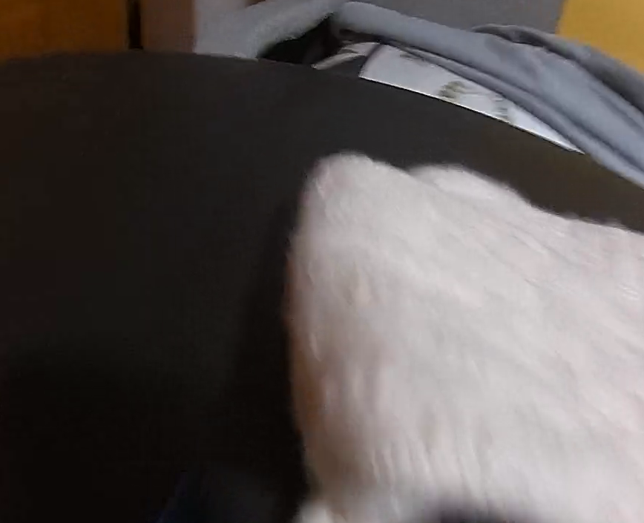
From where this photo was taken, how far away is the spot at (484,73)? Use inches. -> 25.0 in
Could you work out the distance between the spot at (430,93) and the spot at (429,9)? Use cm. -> 30.9 cm
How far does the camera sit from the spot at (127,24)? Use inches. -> 36.7 in
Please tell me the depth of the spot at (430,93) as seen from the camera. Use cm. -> 60.3 cm
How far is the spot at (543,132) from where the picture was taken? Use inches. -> 22.5 in
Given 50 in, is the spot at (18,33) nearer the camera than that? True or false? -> True
